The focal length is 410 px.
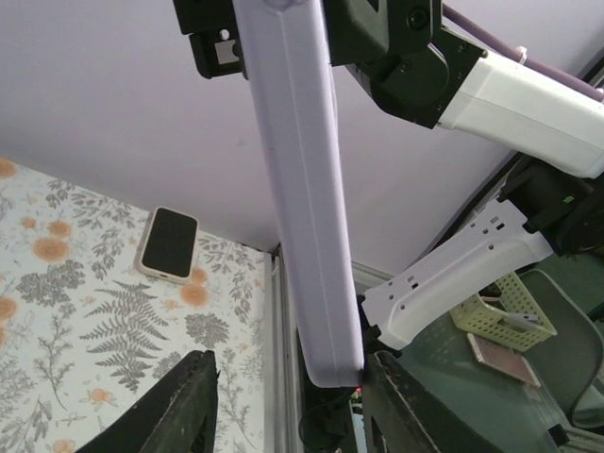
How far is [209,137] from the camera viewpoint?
25.92 inches

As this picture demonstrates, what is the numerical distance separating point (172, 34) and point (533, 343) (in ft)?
2.958

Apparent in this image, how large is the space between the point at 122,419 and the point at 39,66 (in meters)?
0.674

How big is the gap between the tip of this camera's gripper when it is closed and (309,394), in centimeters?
47.2

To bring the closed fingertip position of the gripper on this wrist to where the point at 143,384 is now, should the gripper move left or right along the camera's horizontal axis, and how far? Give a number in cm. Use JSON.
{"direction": "left", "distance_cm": 17.3}

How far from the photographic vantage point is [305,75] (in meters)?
0.059

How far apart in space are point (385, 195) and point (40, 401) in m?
0.598

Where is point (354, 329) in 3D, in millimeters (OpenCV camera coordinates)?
(10, 20, 82)

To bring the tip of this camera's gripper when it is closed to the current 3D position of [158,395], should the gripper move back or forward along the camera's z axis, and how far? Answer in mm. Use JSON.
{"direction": "back", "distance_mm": 27}

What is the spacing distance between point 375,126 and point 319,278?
2.084ft

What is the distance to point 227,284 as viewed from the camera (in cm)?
62.8

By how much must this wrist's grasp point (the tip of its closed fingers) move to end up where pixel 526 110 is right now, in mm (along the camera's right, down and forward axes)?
(163, -117, 203)

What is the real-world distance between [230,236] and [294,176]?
0.723 meters

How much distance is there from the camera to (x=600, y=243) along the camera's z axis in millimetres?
387

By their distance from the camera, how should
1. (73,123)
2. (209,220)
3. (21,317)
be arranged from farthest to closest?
(209,220), (73,123), (21,317)

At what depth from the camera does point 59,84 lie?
0.586m

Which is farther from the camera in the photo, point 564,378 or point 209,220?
point 564,378

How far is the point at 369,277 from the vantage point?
82.7cm

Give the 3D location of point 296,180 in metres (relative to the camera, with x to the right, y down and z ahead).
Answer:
(-0.001, -0.007, 0.066)

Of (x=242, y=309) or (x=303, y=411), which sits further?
(x=242, y=309)

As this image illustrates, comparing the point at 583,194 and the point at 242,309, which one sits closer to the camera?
the point at 583,194

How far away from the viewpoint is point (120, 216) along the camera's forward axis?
0.621 meters

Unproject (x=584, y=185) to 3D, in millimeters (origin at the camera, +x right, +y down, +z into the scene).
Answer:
(244, -36, 362)

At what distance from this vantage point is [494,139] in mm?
308

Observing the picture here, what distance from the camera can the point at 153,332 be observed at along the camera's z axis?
1.634 feet

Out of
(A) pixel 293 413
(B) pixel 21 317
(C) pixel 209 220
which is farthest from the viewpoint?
(C) pixel 209 220

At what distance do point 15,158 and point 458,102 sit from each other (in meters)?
0.652
